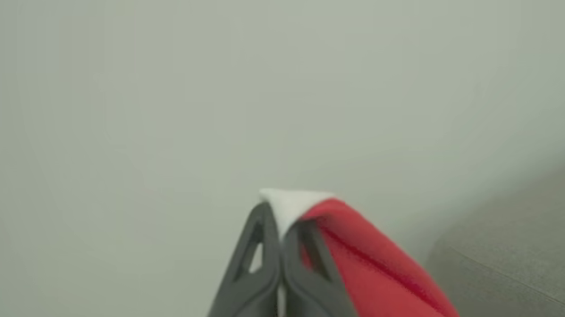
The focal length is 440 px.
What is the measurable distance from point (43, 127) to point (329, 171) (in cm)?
47.3

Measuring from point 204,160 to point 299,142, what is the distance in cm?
17.1

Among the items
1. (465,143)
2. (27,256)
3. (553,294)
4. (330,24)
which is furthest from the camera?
(465,143)

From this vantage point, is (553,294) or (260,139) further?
(260,139)

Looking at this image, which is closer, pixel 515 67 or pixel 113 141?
pixel 113 141

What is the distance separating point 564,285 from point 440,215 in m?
0.434

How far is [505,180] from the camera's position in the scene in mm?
1009

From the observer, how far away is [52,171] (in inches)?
24.68

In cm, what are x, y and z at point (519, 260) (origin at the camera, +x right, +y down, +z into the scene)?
(32.7, 14.0, 57.7)

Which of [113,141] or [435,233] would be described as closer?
[113,141]

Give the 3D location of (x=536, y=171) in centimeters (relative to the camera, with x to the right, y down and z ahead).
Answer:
(62.4, 3.1, 104.2)

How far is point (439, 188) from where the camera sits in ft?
3.052

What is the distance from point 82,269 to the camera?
66.9cm

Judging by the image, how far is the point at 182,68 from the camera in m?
0.667

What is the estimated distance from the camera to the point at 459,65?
877mm

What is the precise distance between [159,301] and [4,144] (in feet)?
1.130

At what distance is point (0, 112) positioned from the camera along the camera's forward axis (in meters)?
0.588

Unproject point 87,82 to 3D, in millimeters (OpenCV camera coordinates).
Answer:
(-276, -107, 621)

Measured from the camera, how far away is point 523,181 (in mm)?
1031

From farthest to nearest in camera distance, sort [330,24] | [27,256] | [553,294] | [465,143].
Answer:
[465,143] > [330,24] > [27,256] > [553,294]

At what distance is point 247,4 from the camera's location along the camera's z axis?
68.2cm

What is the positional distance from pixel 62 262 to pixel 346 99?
54.5 cm

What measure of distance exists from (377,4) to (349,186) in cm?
33.3
